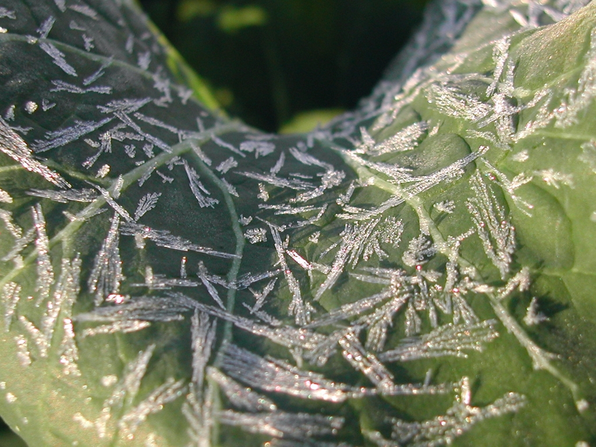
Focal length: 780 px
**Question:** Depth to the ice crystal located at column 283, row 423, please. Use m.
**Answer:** Maybe 0.07 metres.

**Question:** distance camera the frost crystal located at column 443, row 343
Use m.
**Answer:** Its depth is about 0.08 metres.

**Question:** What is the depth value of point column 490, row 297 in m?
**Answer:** Estimated at 0.08 metres.

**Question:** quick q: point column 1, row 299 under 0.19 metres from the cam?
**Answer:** yes

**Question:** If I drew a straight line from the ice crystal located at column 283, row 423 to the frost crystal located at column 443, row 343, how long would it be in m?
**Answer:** Around 0.02 metres.

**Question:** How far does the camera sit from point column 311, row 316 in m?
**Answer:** 0.08 metres from the camera.

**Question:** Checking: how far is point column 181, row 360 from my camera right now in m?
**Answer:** That's 0.08 metres.

